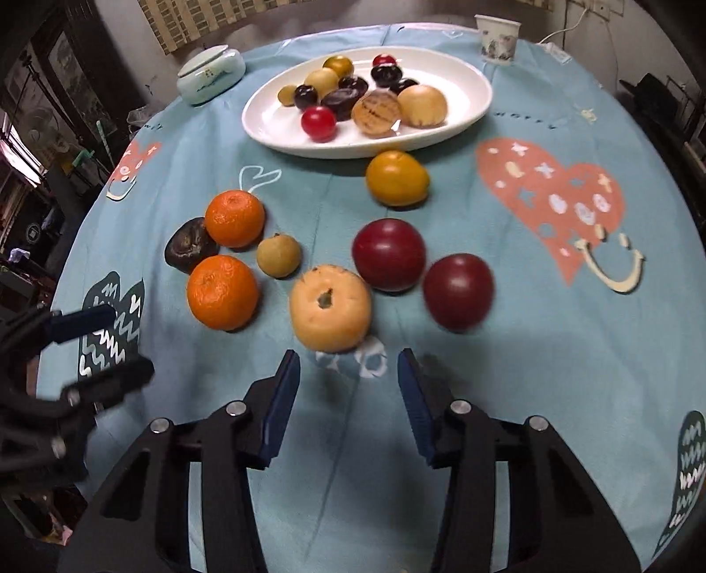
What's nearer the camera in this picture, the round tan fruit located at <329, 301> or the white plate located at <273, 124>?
The round tan fruit

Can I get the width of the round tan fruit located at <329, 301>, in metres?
Approx. 0.042 metres

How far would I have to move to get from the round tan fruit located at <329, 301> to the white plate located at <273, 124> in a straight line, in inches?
Approx. 8.6 inches

